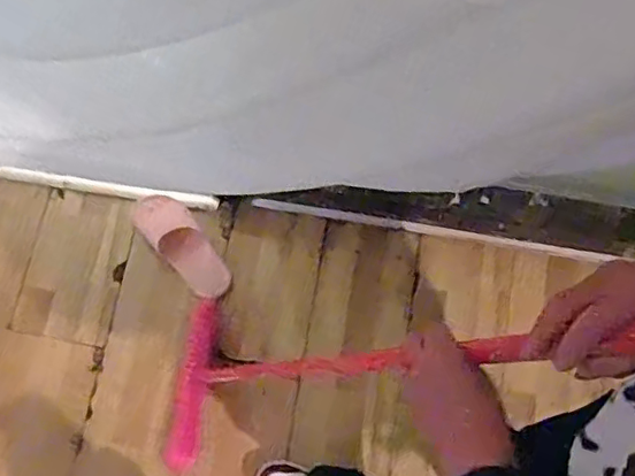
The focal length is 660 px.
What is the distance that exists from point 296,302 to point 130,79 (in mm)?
879

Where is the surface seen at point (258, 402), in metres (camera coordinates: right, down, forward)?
(-0.121, 0.338, 1.355)

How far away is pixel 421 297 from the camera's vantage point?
1.398 m

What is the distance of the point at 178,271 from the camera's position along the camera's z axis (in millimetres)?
1385

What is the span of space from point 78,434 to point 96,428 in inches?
1.46

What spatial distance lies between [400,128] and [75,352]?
1078mm

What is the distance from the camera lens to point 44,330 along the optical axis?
138.2 cm

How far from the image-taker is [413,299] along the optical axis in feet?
4.587

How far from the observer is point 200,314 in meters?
1.371

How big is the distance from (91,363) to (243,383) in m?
0.317

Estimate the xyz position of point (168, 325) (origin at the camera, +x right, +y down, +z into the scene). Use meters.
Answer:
(-0.310, 0.183, 1.380)

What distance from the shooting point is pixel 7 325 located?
1390 mm

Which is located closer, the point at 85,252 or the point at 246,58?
the point at 246,58

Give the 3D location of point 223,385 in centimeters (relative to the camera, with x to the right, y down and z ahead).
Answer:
(-19.2, 30.3, 135.6)

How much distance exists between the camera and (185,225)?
137.5 centimetres

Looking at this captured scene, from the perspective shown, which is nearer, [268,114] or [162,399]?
[268,114]

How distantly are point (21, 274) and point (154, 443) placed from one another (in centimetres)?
46.8

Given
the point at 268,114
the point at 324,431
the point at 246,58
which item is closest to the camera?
the point at 246,58

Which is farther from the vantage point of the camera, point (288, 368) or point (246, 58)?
point (288, 368)

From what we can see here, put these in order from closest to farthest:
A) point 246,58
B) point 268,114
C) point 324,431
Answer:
1. point 246,58
2. point 268,114
3. point 324,431

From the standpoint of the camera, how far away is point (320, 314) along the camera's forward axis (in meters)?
1.388

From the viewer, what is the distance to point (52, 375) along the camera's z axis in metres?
1.352

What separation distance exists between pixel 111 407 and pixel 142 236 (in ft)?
1.165
